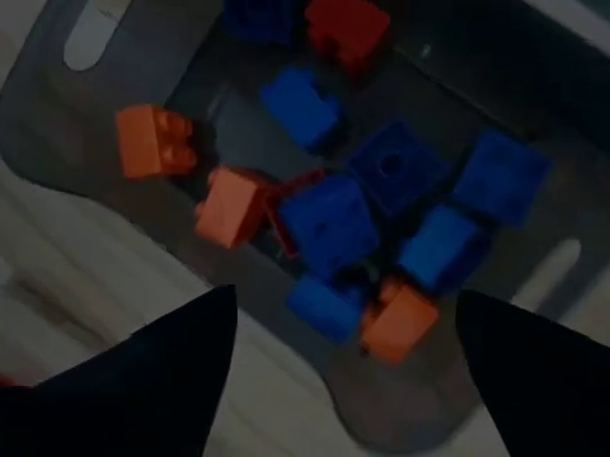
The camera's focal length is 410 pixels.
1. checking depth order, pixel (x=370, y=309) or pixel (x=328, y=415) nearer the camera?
pixel (x=370, y=309)
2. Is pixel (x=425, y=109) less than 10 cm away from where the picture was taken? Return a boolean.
false
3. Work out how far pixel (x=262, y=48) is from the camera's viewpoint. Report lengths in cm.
around 21.0 cm
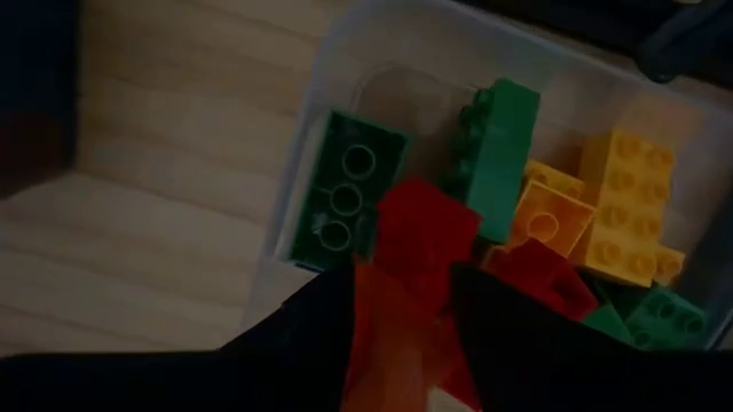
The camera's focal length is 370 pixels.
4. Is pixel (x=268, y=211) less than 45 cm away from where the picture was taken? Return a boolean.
true
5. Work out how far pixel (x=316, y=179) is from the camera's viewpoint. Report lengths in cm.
around 14.3 cm
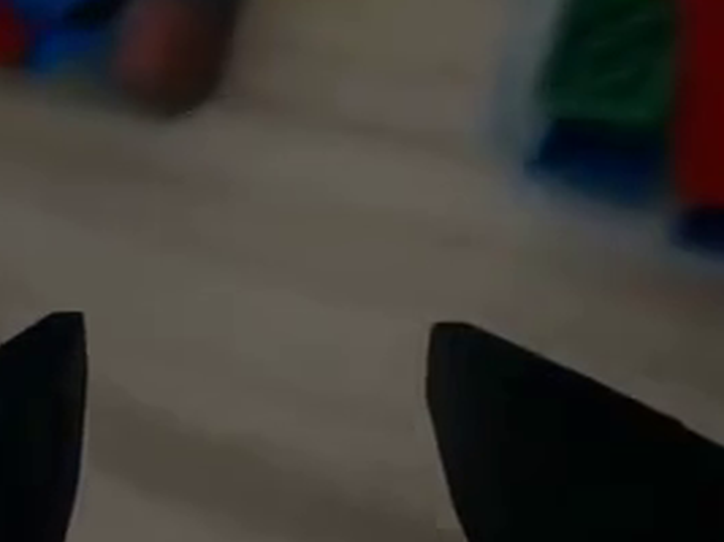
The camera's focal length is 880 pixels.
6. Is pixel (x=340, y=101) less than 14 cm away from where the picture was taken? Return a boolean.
false
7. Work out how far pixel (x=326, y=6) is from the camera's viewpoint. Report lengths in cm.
around 33.2 cm
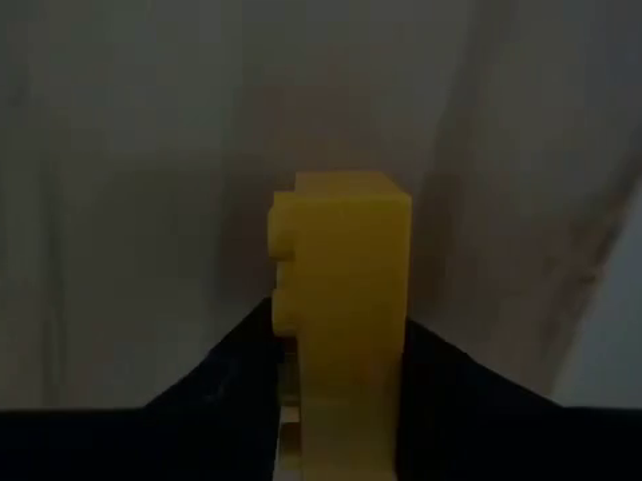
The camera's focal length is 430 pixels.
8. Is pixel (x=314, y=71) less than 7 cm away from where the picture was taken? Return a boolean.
false
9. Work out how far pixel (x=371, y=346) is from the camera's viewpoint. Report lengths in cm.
around 7.7 cm
